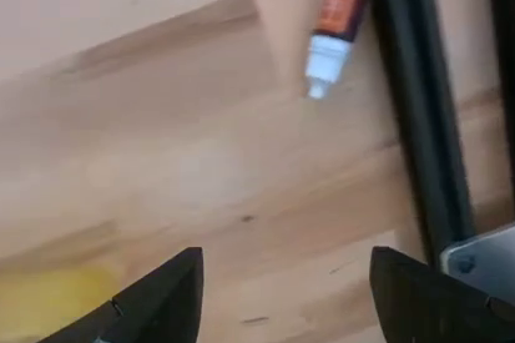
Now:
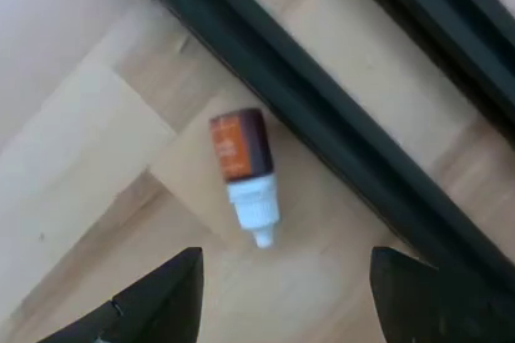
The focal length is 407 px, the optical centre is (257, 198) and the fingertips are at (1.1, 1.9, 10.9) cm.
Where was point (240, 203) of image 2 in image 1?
[318, 53]
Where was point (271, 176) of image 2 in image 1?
[352, 44]
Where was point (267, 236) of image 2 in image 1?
[322, 89]
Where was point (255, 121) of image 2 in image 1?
out of view
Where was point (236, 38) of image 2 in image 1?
out of view
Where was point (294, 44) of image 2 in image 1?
out of view
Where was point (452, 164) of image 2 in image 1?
[470, 106]
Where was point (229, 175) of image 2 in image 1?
[321, 28]
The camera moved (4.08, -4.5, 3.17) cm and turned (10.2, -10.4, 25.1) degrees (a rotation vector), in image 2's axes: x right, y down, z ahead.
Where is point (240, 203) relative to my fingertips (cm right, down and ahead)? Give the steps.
In image 1: (318, 53)
Lens distortion: small
Corrected for the turn = (318, 53) rotated by (-10.2, 10.4, -25.1) degrees = (337, 98)
Disparity in y = 98 - 203 = -105 px
Pixels from centre = 98 - 198 = -100 px
Depth = (focal length * move down - pixels from centre * move ahead) / disparity = (407 * (-4.5) - (-100) * 3.17) / (-105) = (-1831.5 - (-317)) / (-105) = -1514.5 / (-105) = 14.4 cm
Right of the camera = (x - centre x) * depth / focal length = (240 - 257) * 14.4 / 407 = -0.6 cm
Down from the camera = (y - centre y) * depth / focal length = (203 - 198) * 14.4 / 407 = 0.2 cm
From the fingertips = (right, down, depth) - fingertips = (-0.6, 0.2, 14.4) - (1.1, 1.9, 10.9) = (-1.7, -1.7, 3.5) cm
Between the fingers? no
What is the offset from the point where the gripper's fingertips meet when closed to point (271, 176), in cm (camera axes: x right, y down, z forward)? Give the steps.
In image 1: (352, 44)
Lens distortion: small
Corrected for the turn = (352, 44) rotated by (-10.2, 10.4, -25.1) degrees = (364, 75)
Disparity in y = 75 - 176 = -101 px
Pixels from centre = 75 - 198 = -123 px
Depth = (focal length * move down - pixels from centre * move ahead) / disparity = (407 * (-4.5) - (-123) * 3.17) / (-101) = (-1831.5 - (-389.91)) / (-101) = -1441.59 / (-101) = 14.3 cm
Right of the camera = (x - centre x) * depth / focal length = (271 - 257) * 14.3 / 407 = 0.5 cm
Down from the camera = (y - centre y) * depth / focal length = (176 - 198) * 14.3 / 407 = -0.8 cm
From the fingertips = (right, down, depth) - fingertips = (0.5, -0.8, 14.3) - (1.1, 1.9, 10.9) = (-0.6, -2.7, 3.4) cm
Between the fingers? no
